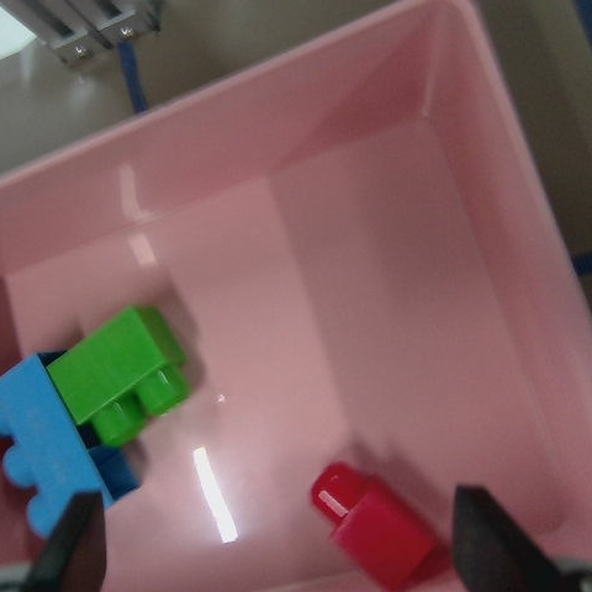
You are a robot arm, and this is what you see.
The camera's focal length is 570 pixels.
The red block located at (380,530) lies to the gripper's right.
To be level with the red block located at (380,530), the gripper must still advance 4.2 in.
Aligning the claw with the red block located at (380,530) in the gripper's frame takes 2.3 in right and 2.6 in down.
